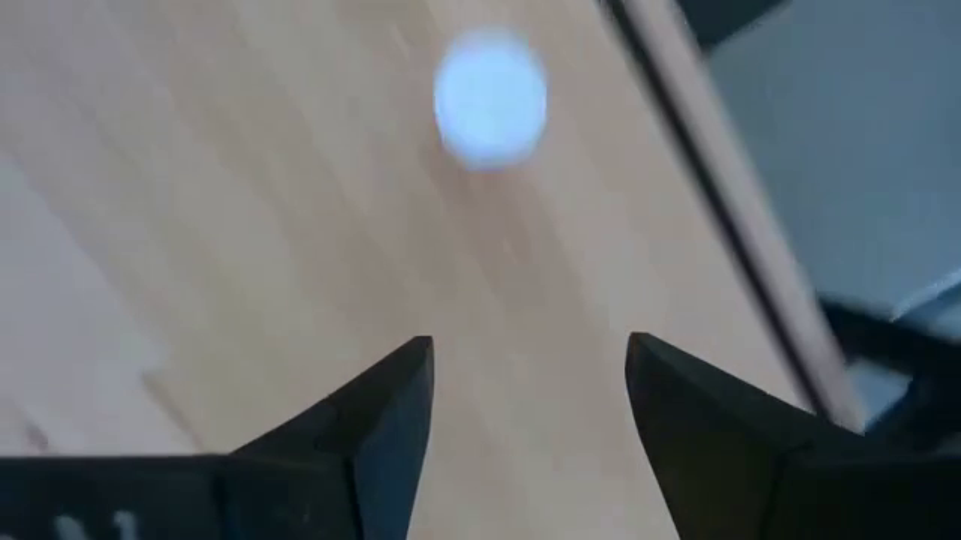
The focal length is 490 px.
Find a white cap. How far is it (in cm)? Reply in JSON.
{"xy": [488, 80], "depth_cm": 10.9}
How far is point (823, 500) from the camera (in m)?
0.051
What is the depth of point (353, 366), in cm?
18.1
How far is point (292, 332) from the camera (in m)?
0.177
